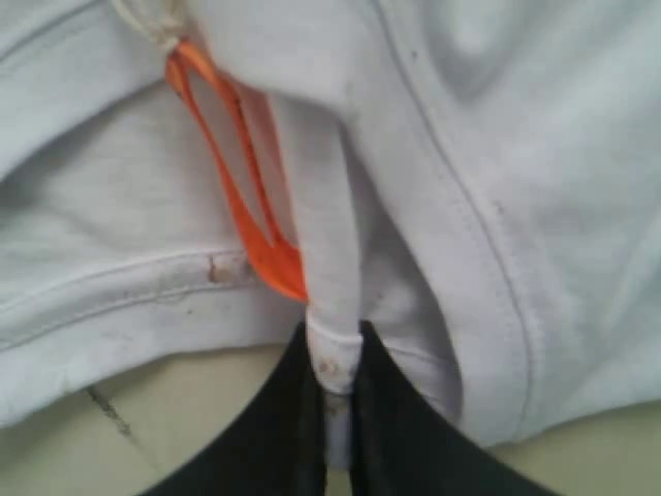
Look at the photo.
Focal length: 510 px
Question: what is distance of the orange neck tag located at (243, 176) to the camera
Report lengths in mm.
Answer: Around 113 mm

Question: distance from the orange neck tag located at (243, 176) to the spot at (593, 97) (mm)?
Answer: Around 80 mm

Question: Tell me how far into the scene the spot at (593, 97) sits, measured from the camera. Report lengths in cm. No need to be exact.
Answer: Around 11 cm

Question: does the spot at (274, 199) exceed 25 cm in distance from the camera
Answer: Nope

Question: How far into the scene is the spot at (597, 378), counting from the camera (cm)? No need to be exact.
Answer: Around 13 cm

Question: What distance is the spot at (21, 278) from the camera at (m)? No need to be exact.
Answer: Around 0.12 m

